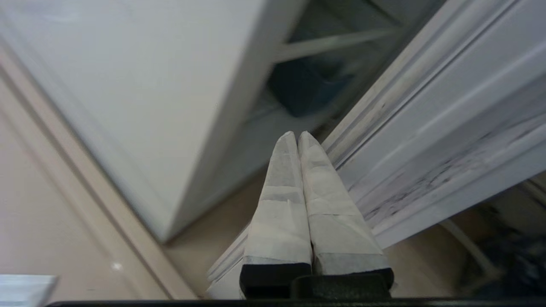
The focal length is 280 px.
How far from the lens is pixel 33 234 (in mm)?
252

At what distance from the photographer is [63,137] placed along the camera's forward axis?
0.298m

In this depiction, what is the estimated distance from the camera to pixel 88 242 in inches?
10.06

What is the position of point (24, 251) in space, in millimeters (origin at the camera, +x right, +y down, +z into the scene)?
(-217, 81, 244)

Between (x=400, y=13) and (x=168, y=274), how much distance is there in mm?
404

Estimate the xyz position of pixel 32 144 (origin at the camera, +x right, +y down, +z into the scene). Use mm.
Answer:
(-243, -15, 281)

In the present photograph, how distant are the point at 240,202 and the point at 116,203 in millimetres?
144

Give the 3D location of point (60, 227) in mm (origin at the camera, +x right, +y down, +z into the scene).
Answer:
(-199, 64, 261)

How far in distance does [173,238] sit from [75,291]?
0.317ft

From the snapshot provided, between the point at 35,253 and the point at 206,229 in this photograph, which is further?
the point at 206,229

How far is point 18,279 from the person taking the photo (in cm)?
23.1

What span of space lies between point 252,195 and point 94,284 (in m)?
0.194

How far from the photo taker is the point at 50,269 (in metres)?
0.242

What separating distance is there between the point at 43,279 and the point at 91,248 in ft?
0.133

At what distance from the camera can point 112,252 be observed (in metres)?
0.252

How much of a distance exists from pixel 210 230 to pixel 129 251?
3.63 inches

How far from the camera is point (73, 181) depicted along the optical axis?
275 millimetres

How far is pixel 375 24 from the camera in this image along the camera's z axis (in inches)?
15.04

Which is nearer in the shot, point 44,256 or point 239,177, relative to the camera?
point 44,256

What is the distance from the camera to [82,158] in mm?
290
